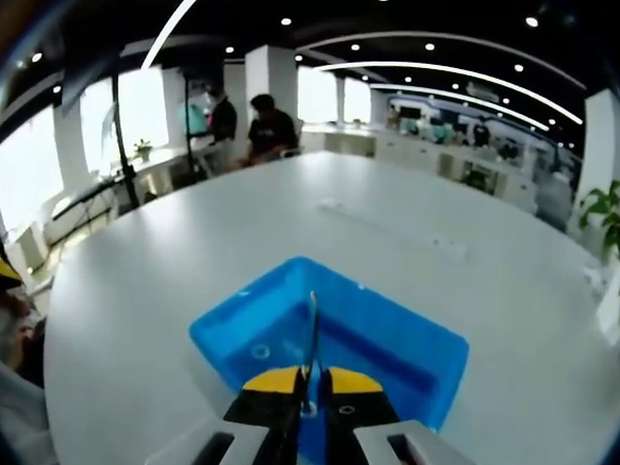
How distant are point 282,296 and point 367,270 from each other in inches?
4.82

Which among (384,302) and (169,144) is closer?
(384,302)

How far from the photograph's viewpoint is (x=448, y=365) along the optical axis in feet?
0.386

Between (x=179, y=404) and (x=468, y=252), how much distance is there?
1.417ft

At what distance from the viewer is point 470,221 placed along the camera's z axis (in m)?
0.412

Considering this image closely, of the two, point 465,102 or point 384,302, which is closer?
point 384,302

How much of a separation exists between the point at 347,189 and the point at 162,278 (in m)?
0.445

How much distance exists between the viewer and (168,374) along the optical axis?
0.140m

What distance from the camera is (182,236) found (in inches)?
13.96

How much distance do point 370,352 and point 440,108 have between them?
5.600 m

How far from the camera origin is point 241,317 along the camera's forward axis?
6.65 inches

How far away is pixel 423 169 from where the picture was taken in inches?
81.81

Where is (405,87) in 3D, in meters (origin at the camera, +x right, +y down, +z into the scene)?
(2.282, -3.600, 4.260)

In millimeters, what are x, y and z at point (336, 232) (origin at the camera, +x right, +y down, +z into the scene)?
(42, 0, 357)

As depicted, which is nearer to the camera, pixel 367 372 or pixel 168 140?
pixel 367 372

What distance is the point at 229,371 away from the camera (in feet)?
0.363

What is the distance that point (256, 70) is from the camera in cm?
276.7

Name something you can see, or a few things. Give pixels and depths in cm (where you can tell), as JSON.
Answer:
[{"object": "tweezers", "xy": [312, 322]}, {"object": "container", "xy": [395, 342], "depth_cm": 15.5}]
